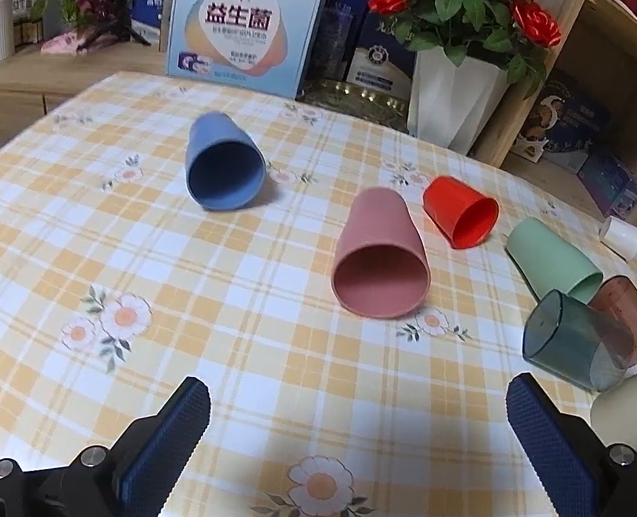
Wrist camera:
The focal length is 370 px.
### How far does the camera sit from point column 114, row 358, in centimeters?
21 centimeters

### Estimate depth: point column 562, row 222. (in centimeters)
50 centimeters

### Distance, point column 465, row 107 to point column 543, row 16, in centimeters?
20 centimeters

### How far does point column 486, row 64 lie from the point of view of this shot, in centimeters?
44 centimeters

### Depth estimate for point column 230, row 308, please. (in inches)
10 inches

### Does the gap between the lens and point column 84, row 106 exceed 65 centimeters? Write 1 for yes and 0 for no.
0

